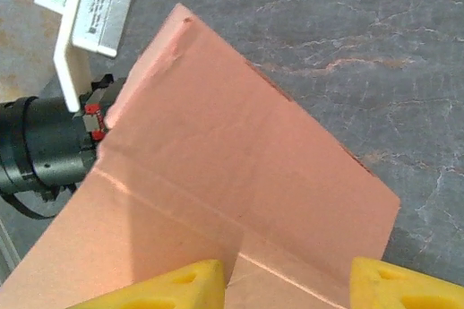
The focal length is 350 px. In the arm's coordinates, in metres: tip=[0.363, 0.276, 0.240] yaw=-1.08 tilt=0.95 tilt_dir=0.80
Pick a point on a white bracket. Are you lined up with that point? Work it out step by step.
White bracket: pixel (83, 20)
Where the gripper would land if it went straight down: (302, 276)
Error right in the image ≈ -0.113 m
Error up in the image ≈ 0.127 m
Image right, in the arm's axes = (cos(yaw), sin(yaw)) = (cos(-1.08), sin(-1.08)) = (0.471, -0.882)
Image up, in the arm's axes = (-sin(yaw), cos(yaw)) = (0.882, 0.471)
Move = error right * image right + error up * image up = -0.113 * (0.471, -0.882) + 0.127 * (0.882, 0.471) = (0.059, 0.159) m
Goal = tip + move = (0.363, 0.276) + (0.059, 0.159) = (0.422, 0.435) m
Distance to move = sqrt(0.059^2 + 0.159^2) = 0.170 m
Lined up (within 0.02 m)? 0.170 >= 0.02, so no
